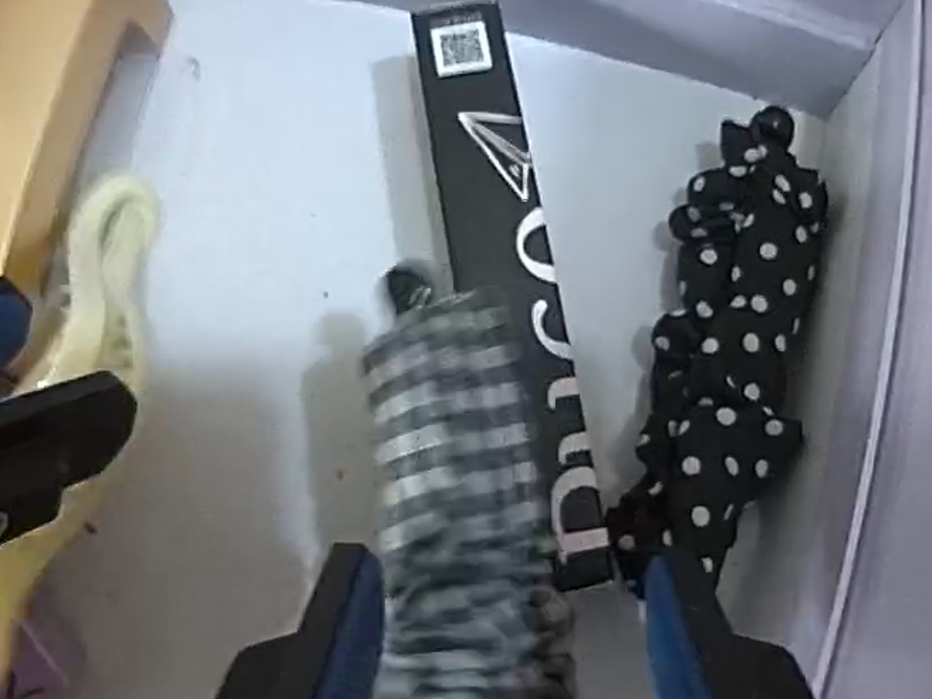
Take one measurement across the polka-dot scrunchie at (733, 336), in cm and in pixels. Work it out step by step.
True size ≈ 2.9 cm
Opposite edges: (652, 334), (799, 365)
Apparent size = √((799 - 652)² + (365 - 334)²) = 150 px
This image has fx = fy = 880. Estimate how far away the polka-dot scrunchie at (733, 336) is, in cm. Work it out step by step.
Distance from the camera = focal length × true size / apparent size = 880 × 2.9 / 150 = 17.0 cm
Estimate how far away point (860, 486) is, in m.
0.122
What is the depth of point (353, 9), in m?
0.201
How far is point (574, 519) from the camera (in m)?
0.148
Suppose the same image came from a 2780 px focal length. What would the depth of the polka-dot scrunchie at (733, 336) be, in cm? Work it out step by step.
Distance from the camera = focal length × true size / apparent size = 2780 × 2.9 / 150 = 53.7 cm
